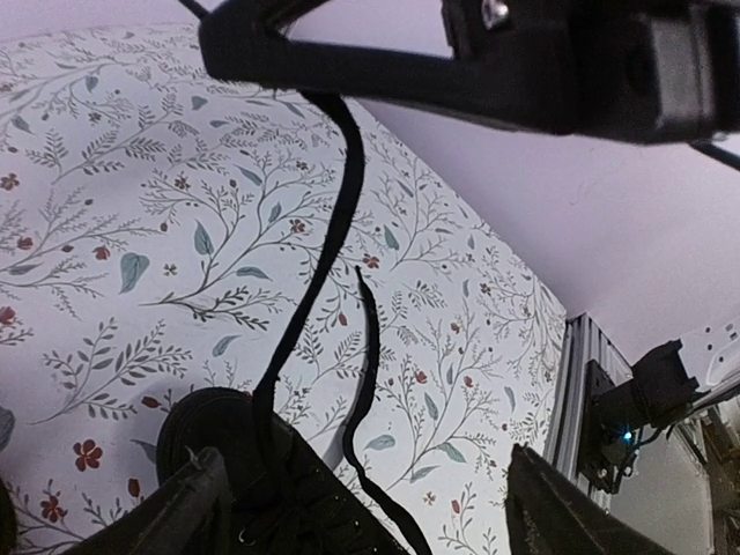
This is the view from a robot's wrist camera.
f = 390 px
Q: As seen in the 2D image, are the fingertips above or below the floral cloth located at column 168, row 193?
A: Below
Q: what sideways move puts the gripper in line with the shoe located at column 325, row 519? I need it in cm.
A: 1.9 cm left
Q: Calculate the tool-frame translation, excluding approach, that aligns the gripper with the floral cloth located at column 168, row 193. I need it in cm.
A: 15.6 cm left; 2.3 cm up
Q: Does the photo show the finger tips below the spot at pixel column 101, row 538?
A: No
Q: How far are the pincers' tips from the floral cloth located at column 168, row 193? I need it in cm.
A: About 26.6 cm
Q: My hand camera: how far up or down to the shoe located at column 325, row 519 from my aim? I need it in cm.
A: 8.3 cm down
